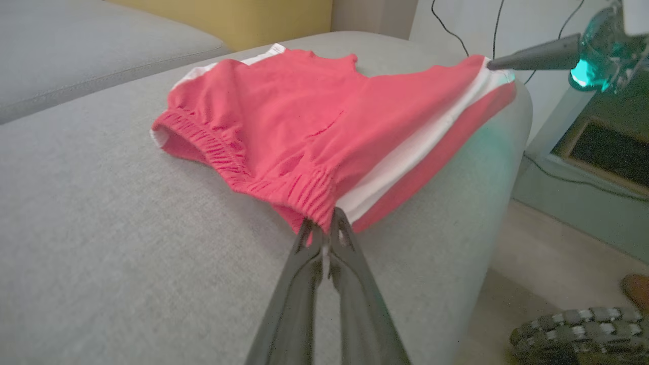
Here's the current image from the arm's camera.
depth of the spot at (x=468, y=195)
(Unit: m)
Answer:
About 0.24m from the camera.
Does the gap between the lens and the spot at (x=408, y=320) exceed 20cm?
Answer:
No
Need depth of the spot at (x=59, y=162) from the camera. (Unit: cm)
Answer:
The spot at (x=59, y=162) sits about 20cm away.
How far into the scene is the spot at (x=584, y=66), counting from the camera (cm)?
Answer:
Looks like 23cm.
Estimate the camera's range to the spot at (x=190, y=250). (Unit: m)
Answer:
Close to 0.15m.
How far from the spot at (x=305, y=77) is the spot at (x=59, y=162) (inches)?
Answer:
Around 10in, point to point.
